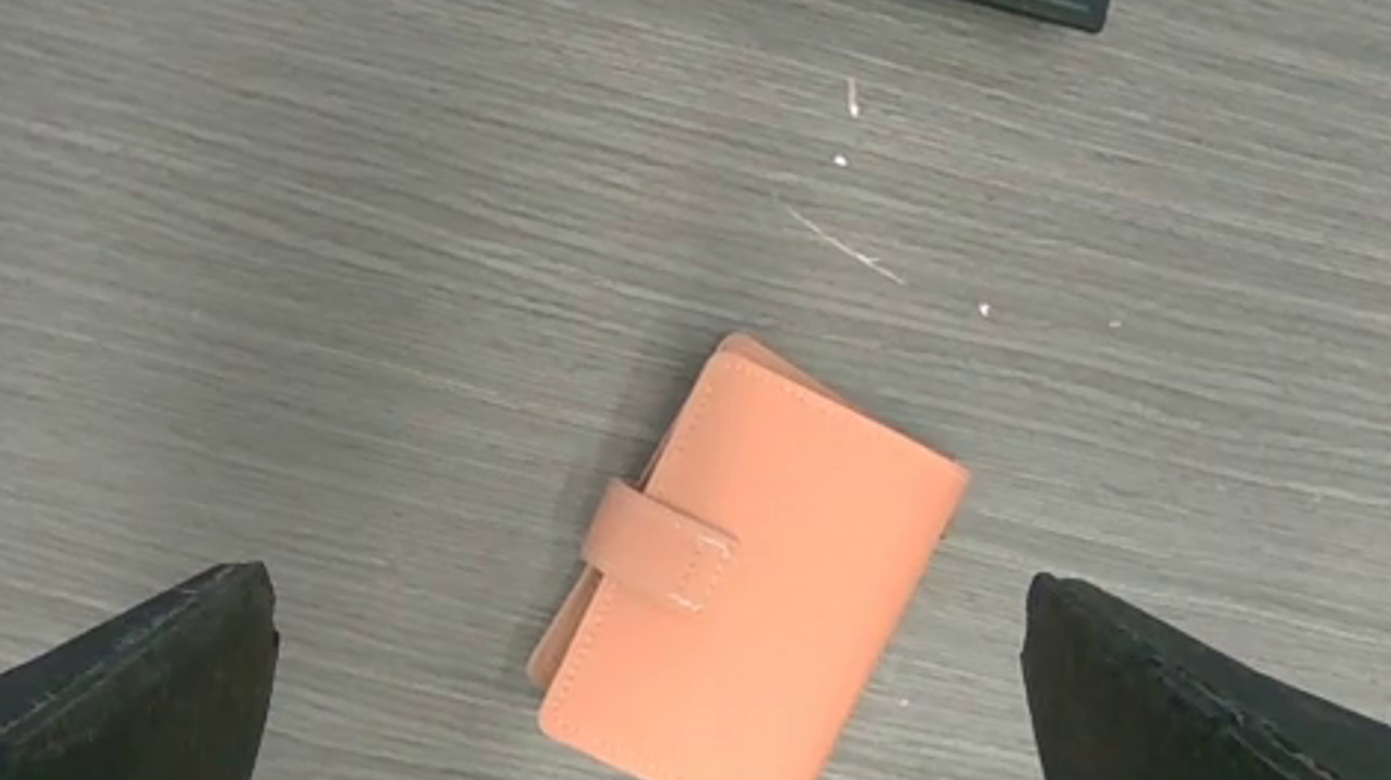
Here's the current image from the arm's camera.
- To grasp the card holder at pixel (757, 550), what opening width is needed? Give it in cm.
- That'd be about 7.9 cm.
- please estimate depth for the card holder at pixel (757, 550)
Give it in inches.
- About 12.4 in from the camera.
